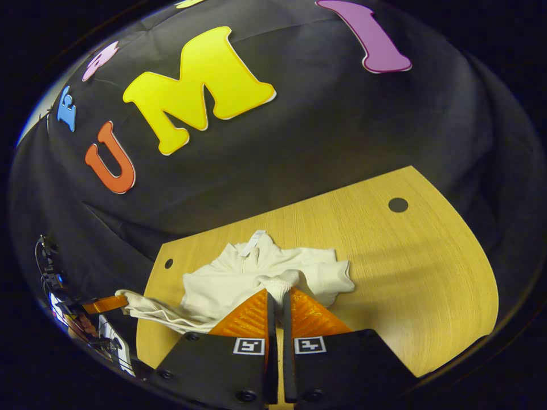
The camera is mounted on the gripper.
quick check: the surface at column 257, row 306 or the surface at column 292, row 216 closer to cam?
The surface at column 257, row 306

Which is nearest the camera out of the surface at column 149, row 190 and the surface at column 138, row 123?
The surface at column 138, row 123

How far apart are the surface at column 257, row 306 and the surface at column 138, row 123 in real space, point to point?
0.562 m

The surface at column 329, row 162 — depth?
0.477 m

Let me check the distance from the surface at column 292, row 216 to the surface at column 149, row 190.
0.503 m

